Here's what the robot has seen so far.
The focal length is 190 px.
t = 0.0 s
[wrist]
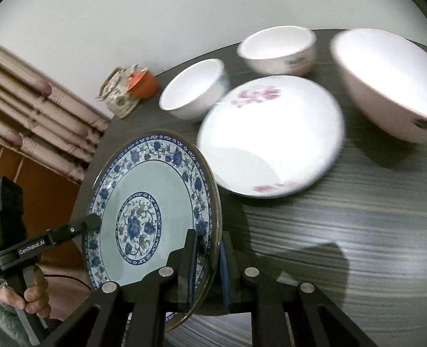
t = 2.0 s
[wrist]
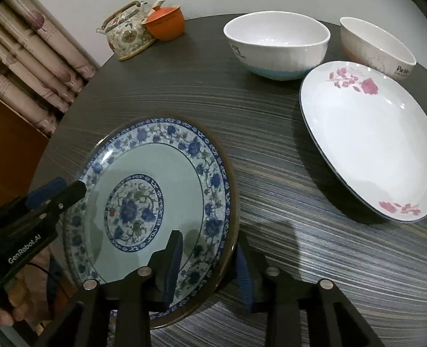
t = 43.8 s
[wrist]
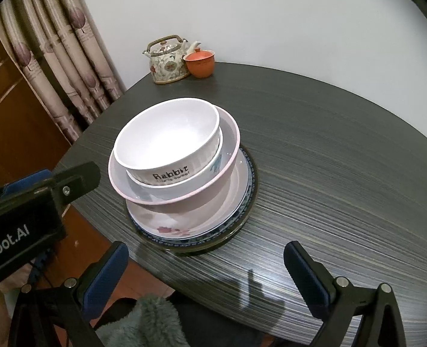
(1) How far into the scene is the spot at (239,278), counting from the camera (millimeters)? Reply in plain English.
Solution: Approximately 189 mm.
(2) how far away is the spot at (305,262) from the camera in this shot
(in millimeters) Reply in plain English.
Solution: The spot at (305,262) sits about 78 mm away.
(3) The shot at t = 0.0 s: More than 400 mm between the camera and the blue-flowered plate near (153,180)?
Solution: no
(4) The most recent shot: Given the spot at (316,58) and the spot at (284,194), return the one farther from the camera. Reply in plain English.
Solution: The spot at (316,58) is the more distant one.
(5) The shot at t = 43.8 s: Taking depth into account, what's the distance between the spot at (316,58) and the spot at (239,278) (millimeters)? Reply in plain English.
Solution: Best guess: 537 mm.
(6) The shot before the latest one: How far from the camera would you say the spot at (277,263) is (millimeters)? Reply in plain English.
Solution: 113 mm, roughly.
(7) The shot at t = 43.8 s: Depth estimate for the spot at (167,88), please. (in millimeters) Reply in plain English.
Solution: Approximately 471 mm.
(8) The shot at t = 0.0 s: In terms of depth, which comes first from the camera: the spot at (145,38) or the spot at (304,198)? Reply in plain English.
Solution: The spot at (304,198) is closer to the camera.
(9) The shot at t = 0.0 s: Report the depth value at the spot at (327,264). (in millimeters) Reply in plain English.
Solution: About 124 mm from the camera.
